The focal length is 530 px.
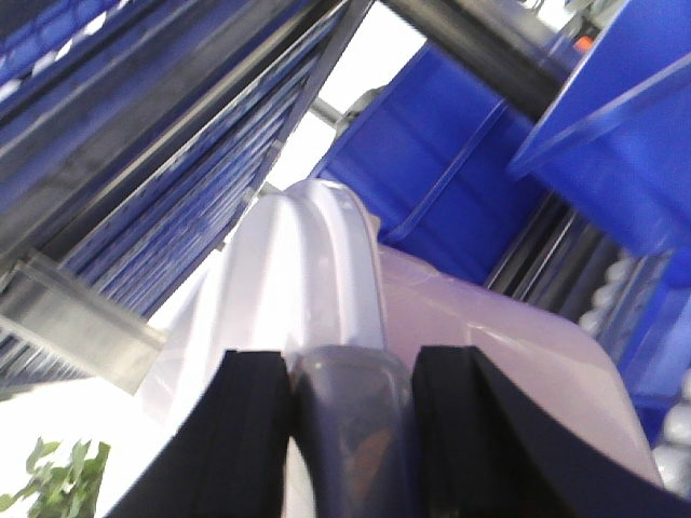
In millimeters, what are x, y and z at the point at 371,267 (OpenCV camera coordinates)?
(6, 6, 127)

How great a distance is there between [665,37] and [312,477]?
71.4 centimetres

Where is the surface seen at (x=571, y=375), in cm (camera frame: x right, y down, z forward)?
(7.5, 4.4, 17.8)

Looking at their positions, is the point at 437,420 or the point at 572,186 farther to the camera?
the point at 572,186

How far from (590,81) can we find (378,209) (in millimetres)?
351

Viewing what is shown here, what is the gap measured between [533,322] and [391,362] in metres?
0.10

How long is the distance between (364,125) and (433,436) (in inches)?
29.70

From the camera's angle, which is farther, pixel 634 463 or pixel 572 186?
pixel 572 186

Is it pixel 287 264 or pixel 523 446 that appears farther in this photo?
pixel 287 264

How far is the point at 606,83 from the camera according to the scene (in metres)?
0.58

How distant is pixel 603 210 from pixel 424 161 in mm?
386

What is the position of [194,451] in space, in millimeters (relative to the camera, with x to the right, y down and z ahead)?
(-22, 31, 80)

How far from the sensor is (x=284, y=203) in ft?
0.53

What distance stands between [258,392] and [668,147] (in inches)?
14.80

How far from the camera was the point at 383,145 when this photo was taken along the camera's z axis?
82.1cm

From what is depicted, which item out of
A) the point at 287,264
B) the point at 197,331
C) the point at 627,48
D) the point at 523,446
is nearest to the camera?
the point at 523,446

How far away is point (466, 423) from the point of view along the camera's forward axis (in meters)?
0.09

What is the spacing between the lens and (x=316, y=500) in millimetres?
87

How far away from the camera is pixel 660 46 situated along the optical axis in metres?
0.63

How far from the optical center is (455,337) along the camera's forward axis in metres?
0.17

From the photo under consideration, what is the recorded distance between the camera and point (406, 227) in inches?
33.44

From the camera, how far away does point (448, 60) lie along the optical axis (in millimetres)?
782

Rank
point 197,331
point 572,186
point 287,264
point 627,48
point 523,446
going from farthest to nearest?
point 627,48 > point 572,186 > point 197,331 > point 287,264 > point 523,446
